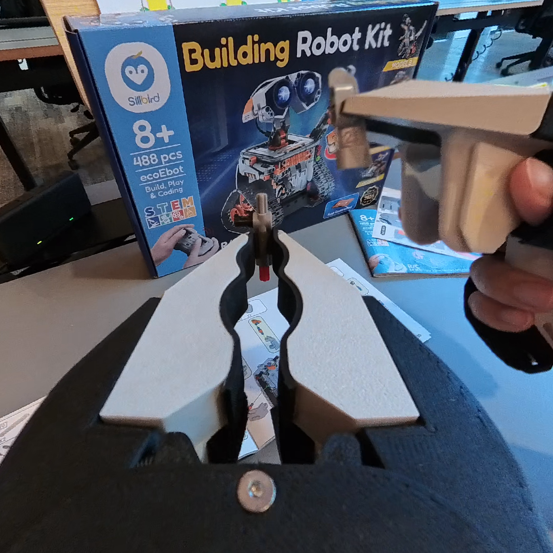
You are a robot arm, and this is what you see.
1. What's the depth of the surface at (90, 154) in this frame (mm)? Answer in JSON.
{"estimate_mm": 2172}
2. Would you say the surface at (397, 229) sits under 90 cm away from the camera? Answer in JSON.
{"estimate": true}
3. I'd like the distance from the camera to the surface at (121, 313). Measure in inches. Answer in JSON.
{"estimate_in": 12}
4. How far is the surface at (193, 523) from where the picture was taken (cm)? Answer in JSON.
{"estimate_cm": 5}
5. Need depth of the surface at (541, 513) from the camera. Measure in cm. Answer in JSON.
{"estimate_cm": 21}
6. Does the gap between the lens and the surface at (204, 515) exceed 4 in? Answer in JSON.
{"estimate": false}
